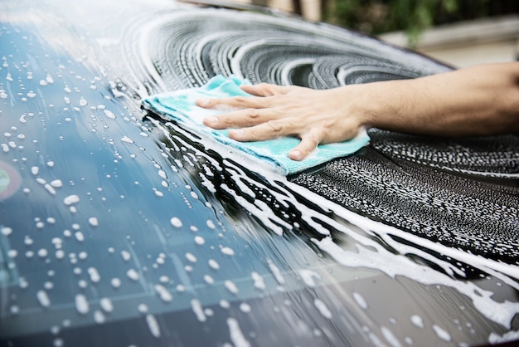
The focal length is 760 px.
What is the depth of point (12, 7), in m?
0.939
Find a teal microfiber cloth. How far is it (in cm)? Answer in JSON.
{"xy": [257, 149], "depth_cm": 77.7}
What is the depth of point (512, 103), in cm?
97.1
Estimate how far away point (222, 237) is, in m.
0.653
